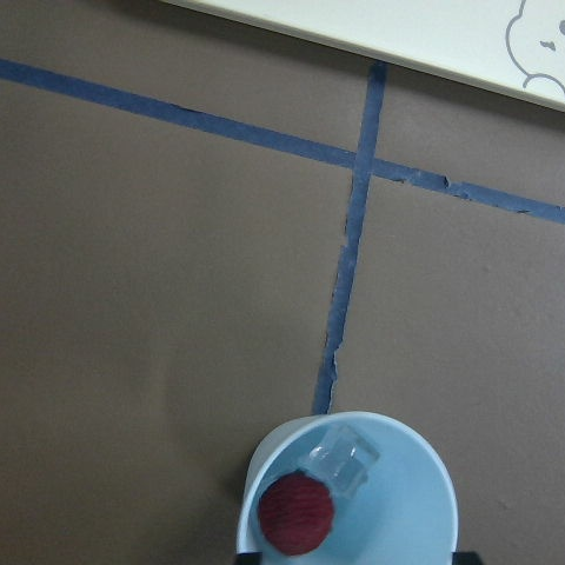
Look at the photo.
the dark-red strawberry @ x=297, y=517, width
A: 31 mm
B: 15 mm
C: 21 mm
A
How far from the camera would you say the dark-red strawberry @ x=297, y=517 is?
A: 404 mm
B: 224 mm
B
